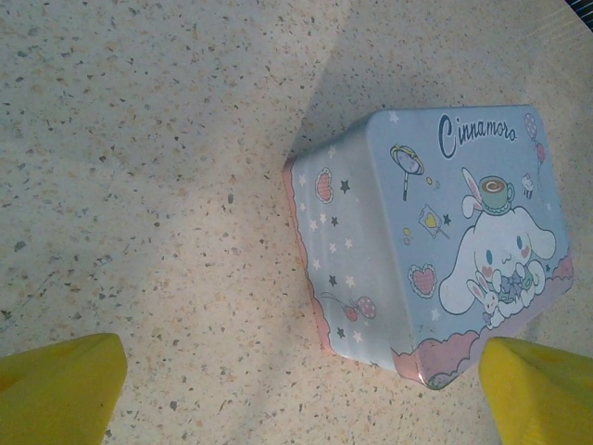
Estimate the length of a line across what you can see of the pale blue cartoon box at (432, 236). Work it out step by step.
Physical size ≈ 12.6 cm
Opposite edges: (404, 110), (462, 370)
Size in the image = √((462 - 404)² + (370 - 110)²) = 266 px
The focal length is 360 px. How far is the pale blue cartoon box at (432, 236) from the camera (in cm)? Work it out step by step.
Depth = focal length × physical size / size in the image = 360 × 12.6 / 266 = 17.1 cm
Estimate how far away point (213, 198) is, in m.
0.192
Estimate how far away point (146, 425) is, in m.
0.162
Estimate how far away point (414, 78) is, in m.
0.299
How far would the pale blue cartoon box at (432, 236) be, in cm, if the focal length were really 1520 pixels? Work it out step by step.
Depth = focal length × physical size / size in the image = 1520 × 12.6 / 266 = 72.0 cm
